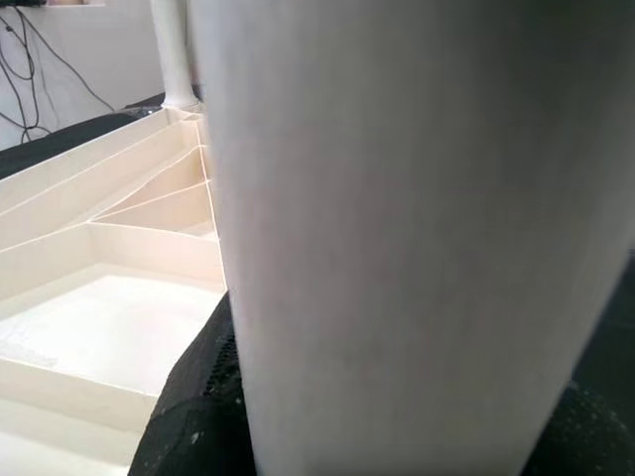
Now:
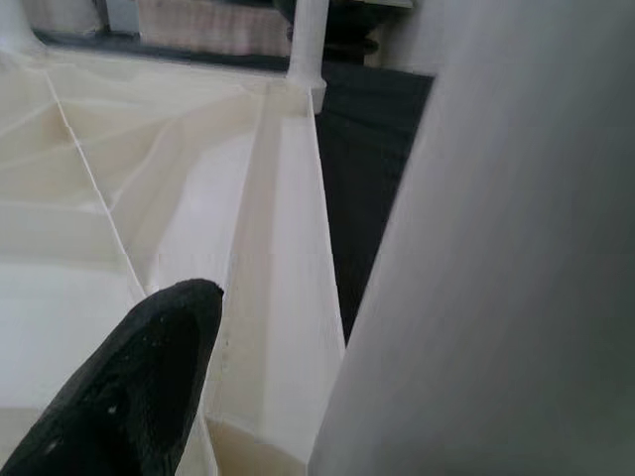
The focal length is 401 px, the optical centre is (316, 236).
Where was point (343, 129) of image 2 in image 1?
hidden
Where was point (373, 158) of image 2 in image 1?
hidden
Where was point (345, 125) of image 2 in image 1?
hidden
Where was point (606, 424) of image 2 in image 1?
out of view
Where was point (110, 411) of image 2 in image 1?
on the gripper
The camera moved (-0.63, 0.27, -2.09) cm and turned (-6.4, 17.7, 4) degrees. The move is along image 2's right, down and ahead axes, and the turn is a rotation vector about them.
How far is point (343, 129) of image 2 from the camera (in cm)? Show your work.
Match in image 1: hidden, so can't triangulate
Depth ≈ 43.9 cm
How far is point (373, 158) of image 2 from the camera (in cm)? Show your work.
Match in image 1: hidden, so can't triangulate
Depth ≈ 39.1 cm
